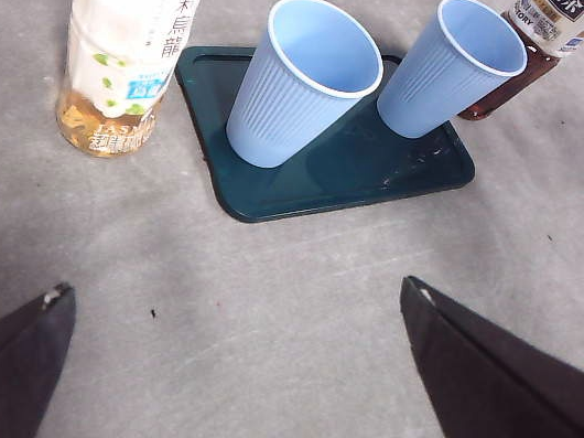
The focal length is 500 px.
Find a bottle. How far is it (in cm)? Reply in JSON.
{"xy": [545, 15], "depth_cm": 42.4}
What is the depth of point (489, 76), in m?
0.384
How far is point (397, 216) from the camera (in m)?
0.420
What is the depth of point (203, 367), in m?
0.301
